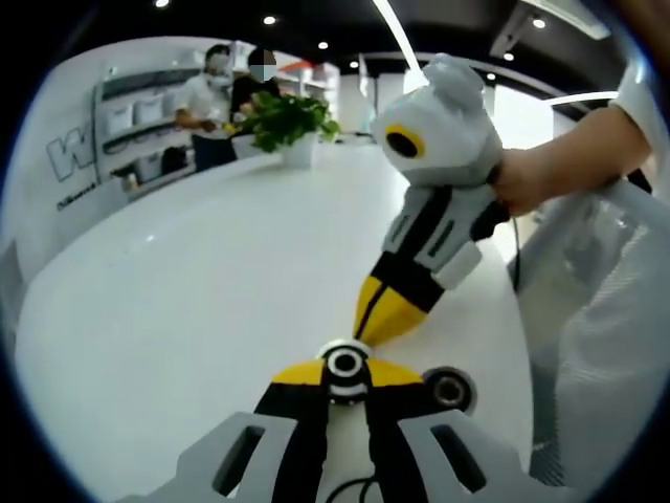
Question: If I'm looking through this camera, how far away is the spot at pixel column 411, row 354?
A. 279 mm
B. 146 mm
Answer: B

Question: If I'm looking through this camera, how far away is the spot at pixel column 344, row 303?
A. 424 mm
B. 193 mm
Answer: B

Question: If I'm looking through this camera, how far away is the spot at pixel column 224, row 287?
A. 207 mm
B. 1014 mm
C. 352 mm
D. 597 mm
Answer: A

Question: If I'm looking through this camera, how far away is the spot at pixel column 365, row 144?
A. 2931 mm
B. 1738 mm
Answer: B

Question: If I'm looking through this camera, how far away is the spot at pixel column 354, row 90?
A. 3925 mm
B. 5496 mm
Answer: A

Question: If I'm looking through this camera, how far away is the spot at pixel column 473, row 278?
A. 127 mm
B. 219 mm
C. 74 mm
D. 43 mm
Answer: B

